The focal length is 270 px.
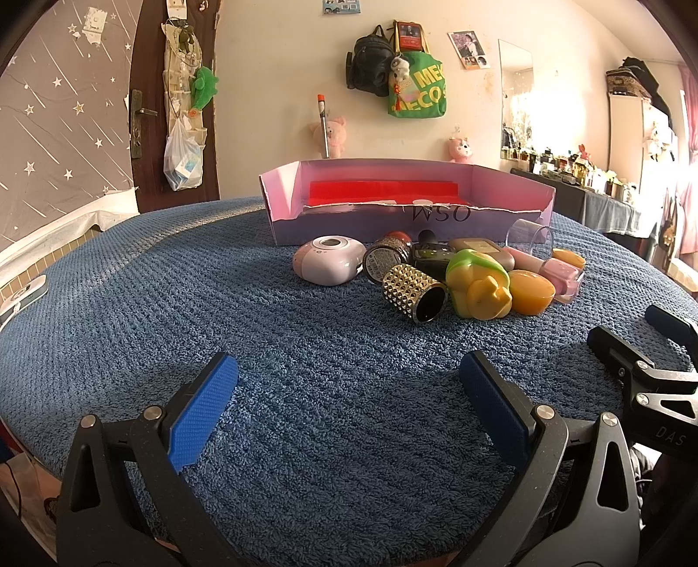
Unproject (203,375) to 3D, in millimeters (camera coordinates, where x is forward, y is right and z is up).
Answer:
(84, -53, -36)

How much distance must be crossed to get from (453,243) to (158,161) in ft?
3.53

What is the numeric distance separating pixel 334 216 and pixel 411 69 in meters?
1.29

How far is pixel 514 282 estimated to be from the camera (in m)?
0.15

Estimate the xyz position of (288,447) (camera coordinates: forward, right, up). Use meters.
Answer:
(0.078, -0.020, -0.058)

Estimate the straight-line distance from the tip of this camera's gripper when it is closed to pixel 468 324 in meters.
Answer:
0.07

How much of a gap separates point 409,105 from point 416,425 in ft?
4.70

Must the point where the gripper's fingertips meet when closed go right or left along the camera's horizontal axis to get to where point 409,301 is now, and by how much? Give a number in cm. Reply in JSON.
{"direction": "right", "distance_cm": 3.2}

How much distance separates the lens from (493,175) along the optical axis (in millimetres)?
360

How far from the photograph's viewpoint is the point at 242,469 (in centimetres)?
6.8

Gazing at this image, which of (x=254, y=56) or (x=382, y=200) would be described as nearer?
(x=382, y=200)

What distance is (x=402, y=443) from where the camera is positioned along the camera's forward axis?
3.13 inches

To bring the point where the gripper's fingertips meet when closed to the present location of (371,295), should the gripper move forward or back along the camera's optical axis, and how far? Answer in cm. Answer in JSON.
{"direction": "forward", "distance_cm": 3.8}

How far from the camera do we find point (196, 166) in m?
0.90

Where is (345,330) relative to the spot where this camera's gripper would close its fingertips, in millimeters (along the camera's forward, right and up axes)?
(8, 0, 8)

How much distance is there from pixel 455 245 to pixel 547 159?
1824mm

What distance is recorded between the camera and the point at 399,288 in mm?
142

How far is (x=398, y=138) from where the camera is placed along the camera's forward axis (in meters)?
1.34

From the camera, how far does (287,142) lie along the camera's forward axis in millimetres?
1323

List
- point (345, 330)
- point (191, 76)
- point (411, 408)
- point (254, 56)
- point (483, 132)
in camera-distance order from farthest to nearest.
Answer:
point (483, 132)
point (254, 56)
point (191, 76)
point (345, 330)
point (411, 408)

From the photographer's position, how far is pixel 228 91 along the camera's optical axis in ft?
3.76

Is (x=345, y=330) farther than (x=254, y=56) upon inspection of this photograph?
No

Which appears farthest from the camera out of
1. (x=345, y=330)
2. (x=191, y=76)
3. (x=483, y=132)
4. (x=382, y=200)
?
(x=483, y=132)

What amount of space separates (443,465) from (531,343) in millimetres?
88

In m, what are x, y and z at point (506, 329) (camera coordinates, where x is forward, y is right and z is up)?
(0.132, 0.090, -0.029)

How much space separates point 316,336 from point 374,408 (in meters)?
0.05

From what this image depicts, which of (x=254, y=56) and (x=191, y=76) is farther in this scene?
(x=254, y=56)
